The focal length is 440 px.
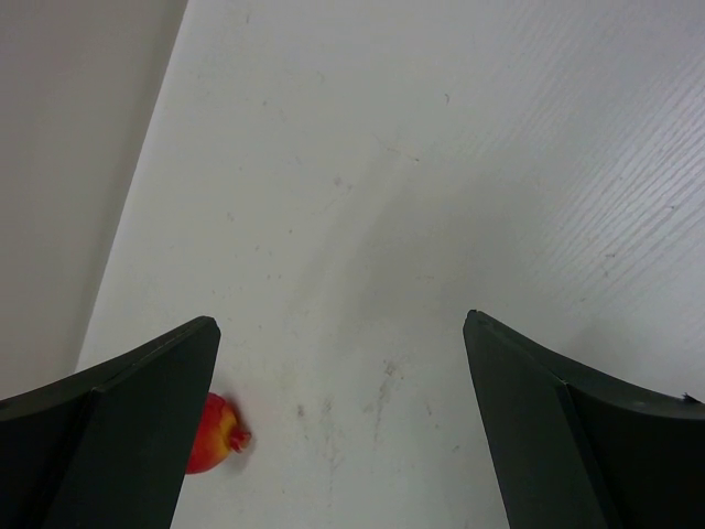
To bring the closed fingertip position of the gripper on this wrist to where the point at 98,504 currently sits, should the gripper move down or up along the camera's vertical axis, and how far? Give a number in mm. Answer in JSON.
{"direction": "down", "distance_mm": 26}

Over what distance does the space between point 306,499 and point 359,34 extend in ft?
1.081

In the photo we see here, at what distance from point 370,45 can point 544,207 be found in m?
0.161

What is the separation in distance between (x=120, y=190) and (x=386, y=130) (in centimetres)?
48.2

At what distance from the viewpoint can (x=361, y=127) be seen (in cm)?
28.4

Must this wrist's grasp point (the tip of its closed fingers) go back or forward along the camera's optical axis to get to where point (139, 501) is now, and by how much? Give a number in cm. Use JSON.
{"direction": "back", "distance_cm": 5.2}

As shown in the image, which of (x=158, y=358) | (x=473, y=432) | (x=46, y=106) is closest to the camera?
(x=158, y=358)

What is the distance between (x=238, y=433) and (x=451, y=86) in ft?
1.026

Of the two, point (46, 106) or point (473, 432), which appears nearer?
point (473, 432)

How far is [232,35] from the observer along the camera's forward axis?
1.324 ft

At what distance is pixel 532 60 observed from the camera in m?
0.206

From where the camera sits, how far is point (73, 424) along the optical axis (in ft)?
0.250

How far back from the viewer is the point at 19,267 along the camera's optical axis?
0.603 meters

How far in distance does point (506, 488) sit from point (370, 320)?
17.0 centimetres

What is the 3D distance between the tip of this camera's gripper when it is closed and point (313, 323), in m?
0.167

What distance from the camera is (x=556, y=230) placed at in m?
0.197

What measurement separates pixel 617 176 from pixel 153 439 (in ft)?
0.634

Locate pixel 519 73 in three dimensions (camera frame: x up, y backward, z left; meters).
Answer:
(0.095, -0.210, -0.081)

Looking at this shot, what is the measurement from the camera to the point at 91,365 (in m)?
0.704

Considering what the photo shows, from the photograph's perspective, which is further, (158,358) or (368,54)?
(368,54)

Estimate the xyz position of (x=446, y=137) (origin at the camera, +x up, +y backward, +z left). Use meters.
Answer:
(0.072, -0.238, -0.051)

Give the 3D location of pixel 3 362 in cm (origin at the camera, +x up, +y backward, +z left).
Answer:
(-15.4, -70.7, 57.9)

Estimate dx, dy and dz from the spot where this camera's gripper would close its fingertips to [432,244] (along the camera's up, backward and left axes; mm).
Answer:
(33, -94, -49)

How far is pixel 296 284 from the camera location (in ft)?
1.074

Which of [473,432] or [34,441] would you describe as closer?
[34,441]

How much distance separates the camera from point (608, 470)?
6.2 cm

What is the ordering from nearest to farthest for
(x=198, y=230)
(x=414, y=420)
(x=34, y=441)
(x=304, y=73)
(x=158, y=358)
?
(x=34, y=441) < (x=158, y=358) < (x=414, y=420) < (x=304, y=73) < (x=198, y=230)
